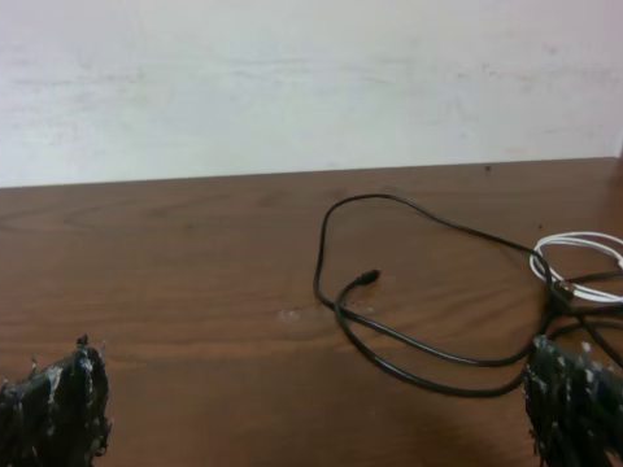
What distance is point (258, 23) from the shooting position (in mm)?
516

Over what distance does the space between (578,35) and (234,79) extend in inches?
18.25

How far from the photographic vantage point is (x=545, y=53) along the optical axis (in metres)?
0.568

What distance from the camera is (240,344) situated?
32.8cm

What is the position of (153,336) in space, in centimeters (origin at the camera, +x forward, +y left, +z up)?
(33.6, 12.6, -8.2)

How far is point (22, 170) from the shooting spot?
57.4cm

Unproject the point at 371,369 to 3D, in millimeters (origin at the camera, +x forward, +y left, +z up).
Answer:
(305, -44, -98)

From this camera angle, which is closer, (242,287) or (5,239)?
(242,287)

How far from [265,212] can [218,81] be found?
0.610 feet

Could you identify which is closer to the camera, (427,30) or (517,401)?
(517,401)

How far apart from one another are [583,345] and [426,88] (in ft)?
1.264

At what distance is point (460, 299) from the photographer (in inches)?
14.61

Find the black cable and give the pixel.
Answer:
[417,343]

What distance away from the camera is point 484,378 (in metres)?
0.297

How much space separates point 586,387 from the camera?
2.93 inches

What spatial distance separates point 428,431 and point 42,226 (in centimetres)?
46.8

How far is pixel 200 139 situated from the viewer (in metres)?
0.578

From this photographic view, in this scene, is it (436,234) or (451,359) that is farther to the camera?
(436,234)
